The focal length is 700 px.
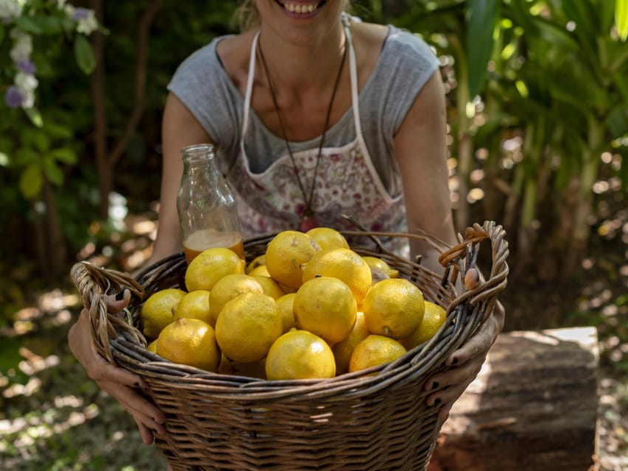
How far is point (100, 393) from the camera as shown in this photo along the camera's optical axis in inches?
101

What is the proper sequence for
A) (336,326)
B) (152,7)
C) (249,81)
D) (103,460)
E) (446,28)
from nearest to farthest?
(336,326) → (249,81) → (103,460) → (446,28) → (152,7)

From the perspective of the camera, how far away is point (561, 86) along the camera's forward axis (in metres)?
2.51

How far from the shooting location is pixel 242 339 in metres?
0.99

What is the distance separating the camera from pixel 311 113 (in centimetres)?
174

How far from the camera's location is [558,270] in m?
2.98

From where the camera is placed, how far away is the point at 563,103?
2585 millimetres

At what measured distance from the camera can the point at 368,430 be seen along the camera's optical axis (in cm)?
95

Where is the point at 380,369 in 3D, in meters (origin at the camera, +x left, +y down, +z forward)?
(-0.09, 0.18, 0.94)

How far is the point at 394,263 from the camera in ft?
4.58

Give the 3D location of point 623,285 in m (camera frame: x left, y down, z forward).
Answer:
(-1.30, 0.21, 2.93)

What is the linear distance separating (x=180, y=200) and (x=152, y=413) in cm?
45

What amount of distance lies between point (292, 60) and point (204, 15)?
2.17 meters

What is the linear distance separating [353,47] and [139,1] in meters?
1.99

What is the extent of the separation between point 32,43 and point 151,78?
1400 mm

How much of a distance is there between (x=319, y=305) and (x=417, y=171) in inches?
28.6

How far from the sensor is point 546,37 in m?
2.36

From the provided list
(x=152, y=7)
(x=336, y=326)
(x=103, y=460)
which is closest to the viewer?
(x=336, y=326)

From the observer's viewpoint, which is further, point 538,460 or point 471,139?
point 471,139

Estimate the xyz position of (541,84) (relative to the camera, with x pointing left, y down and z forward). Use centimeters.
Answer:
(-86, -57, 262)

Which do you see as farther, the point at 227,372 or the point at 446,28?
the point at 446,28

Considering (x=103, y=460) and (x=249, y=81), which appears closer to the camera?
(x=249, y=81)

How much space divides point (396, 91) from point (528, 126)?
4.46 feet
